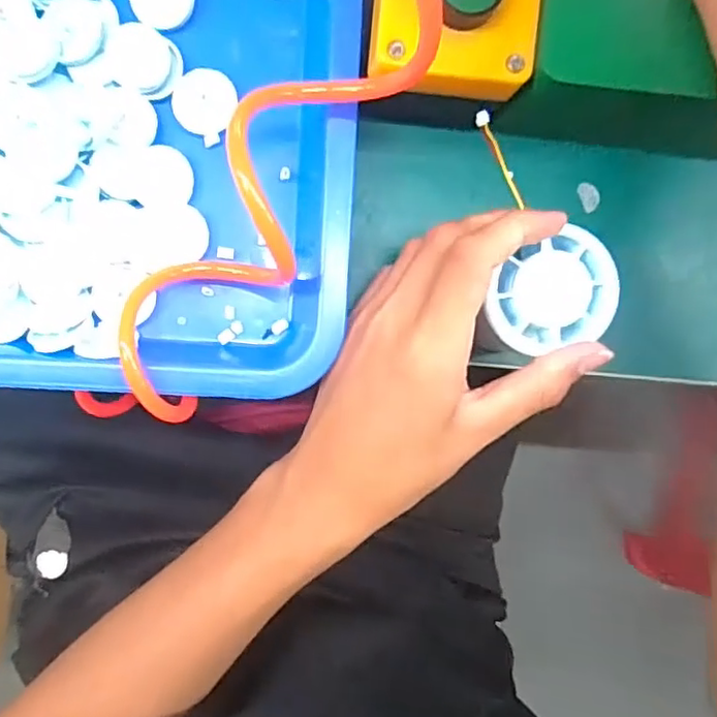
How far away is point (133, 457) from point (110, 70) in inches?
11.67

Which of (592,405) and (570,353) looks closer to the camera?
(570,353)

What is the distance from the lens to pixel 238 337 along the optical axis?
31.3cm

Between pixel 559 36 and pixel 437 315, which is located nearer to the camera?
pixel 437 315

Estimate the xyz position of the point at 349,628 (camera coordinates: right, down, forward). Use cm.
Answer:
(-0.7, 15.1, 35.8)

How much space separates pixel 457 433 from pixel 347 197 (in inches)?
4.61

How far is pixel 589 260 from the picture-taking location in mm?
289

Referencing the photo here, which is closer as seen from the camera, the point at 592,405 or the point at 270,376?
the point at 270,376

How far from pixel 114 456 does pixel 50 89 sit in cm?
29.1

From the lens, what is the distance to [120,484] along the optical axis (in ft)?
1.57

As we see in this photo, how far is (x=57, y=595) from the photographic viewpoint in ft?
1.42

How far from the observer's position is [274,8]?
0.32 meters

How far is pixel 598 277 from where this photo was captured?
0.29 m

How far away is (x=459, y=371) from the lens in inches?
10.41

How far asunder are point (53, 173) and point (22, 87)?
4.4 centimetres

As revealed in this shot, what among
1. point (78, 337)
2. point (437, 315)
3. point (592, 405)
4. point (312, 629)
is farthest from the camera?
point (592, 405)

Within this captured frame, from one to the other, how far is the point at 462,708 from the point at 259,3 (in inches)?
13.95

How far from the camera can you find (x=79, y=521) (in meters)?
0.46

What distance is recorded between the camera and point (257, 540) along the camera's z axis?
28.0 cm

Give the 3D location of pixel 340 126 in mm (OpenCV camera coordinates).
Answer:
(-10, -106, 295)

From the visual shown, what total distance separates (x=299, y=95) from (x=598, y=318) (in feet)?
0.52

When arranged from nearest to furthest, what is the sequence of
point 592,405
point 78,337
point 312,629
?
1. point 78,337
2. point 312,629
3. point 592,405

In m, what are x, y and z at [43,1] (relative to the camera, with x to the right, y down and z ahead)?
(-0.150, -0.170, 0.286)
